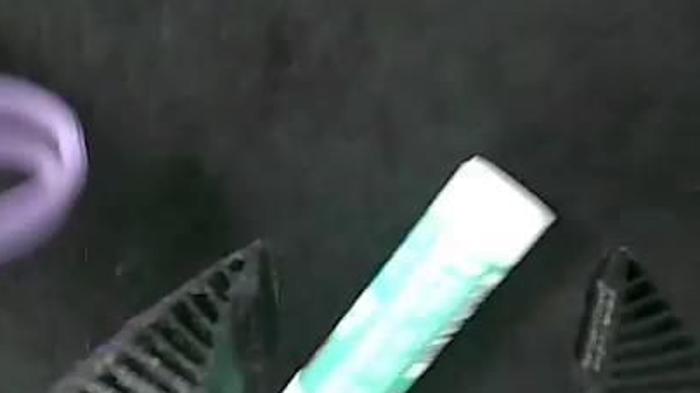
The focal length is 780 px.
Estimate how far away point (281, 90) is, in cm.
19.0
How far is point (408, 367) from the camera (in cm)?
15.9
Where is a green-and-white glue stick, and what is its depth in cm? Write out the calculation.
Location: (394, 326)
Endpoints: (354, 305), (427, 366)
Span in the image = √((427 - 354)² + (366 - 305)²) = 95 px
Actual span ≈ 1.9 cm
Distance from the camera = focal length · actual span / span in the image = 780 · 1.9 / 95 = 15.6 cm
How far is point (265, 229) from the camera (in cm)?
19.0
